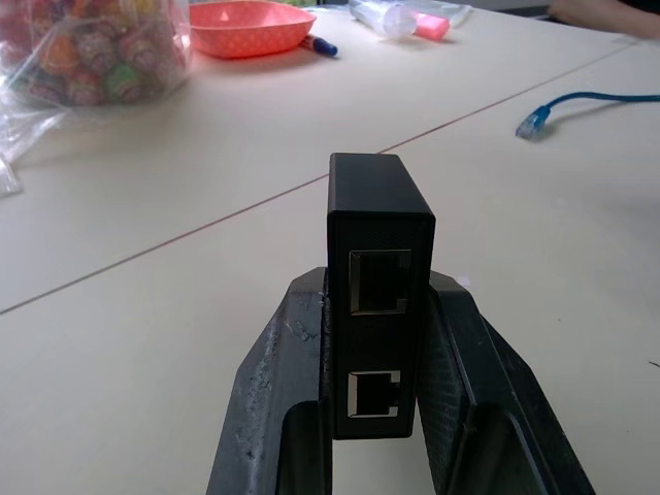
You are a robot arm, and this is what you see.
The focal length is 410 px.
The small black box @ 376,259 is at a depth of 7.7 cm.
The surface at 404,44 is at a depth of 45.3 cm.
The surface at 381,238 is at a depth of 7.7 cm.
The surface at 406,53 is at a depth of 43.0 cm.
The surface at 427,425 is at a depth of 7.3 cm.
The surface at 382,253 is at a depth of 7.7 cm.
